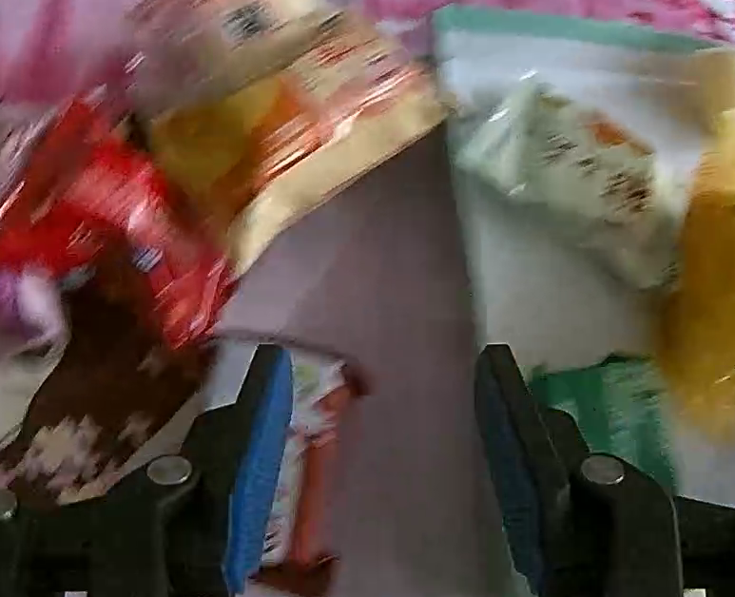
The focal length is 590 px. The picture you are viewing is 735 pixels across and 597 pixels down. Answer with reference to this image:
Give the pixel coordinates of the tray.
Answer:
(457, 92)

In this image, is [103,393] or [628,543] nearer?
[628,543]

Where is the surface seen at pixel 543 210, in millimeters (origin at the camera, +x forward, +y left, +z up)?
(205, -64, 31)

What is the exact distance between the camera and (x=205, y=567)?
0.07 metres

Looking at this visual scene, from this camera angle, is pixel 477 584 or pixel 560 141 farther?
pixel 560 141

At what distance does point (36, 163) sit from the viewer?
158mm

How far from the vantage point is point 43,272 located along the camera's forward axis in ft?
0.52

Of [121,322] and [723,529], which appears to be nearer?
[723,529]

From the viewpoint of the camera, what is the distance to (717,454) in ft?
0.62

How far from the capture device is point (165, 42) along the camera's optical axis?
190 mm

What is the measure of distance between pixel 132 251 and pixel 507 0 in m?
0.22

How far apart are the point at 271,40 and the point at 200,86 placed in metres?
0.03

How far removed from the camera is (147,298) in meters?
0.17

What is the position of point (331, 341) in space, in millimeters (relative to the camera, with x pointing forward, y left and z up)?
(195, 12, -15)

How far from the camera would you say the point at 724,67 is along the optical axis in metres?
0.22

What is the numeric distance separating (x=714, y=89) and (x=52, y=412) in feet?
1.01

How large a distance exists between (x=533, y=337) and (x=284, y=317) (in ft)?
0.28

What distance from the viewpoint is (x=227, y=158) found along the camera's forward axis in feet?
0.53

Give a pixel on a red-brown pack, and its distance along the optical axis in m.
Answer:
(310, 472), 0.160 m
